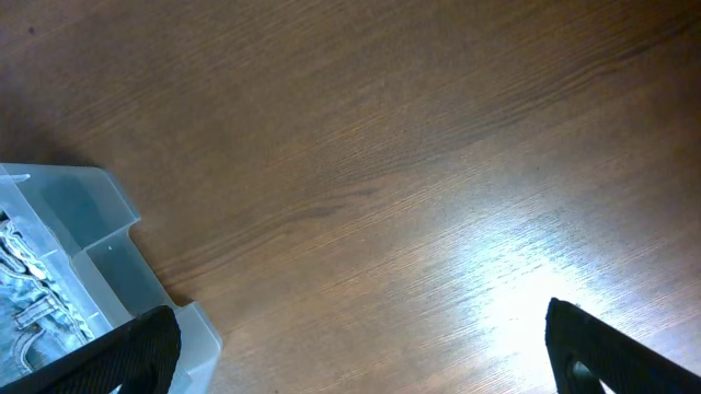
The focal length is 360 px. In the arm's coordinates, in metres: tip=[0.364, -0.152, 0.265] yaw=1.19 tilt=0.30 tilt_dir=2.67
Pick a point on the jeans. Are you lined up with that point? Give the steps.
Jeans: at (45, 332)
Spot straight below the gripper: (341, 194)
Error right in the picture ≈ -0.236 m
Error up in the picture ≈ -0.099 m
Picture right, in the arm's axes = (cos(yaw), sin(yaw)) = (cos(1.19), sin(1.19)) = (0.372, 0.928)
Picture up, in the arm's axes = (-sin(yaw), cos(yaw)) = (-0.928, 0.372)
Move = error right * picture right + error up * picture up = -0.236 * (0.372, 0.928) + (-0.099) * (-0.928, 0.372) = (0.004, -0.256) m
Goal = tip + move = (0.364, -0.152) + (0.004, -0.256) = (0.368, -0.408) m
Distance to move = sqrt(0.004^2 + (-0.256)^2) = 0.256 m
Lined up (within 0.02 m)? 0.256 >= 0.02, so no
